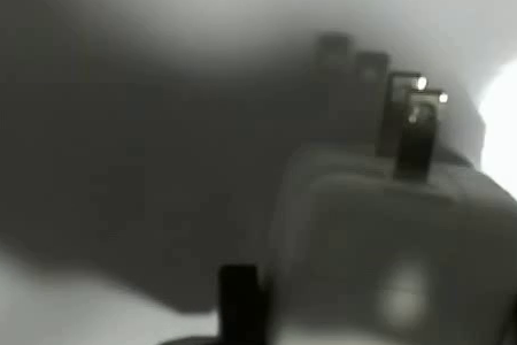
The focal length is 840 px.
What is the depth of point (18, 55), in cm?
15.7
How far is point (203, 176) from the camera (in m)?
0.17
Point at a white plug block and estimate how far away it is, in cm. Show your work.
Position in the image: (402, 251)
Endpoints: (268, 265), (516, 298)
Size in the image = √((516 − 268)² + (298 − 265)²) = 250 px
Real size ≈ 4.5 cm
Depth = focal length × real size ÷ size in the image = 840 × 4.5 ÷ 250 = 15.1 cm
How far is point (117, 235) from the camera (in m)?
0.17
